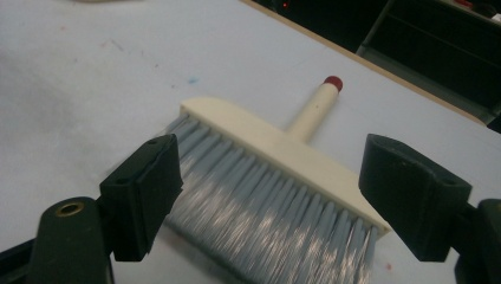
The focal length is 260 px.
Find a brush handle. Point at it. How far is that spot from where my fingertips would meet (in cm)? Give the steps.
Where the fingertips would meet: pixel (270, 156), depth ~ 11.2 cm
Brush handle: pixel (303, 127), depth ~ 22.1 cm
Ahead = object depth - fingertip depth = 22.1 - 11.2 = 10.9 cm
Right of the fingertips ~ 3.7 cm
Down from the fingertips ~ -1.9 cm
Straight-line distance = sqrt(ahead**2 + right**2 + down**2) = sqrt(10.9**2 + 3.7**2 + (-1.9)**2) = 11.7 cm
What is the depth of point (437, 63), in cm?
137.2
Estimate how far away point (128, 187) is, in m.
0.064
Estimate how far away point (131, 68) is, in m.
0.234
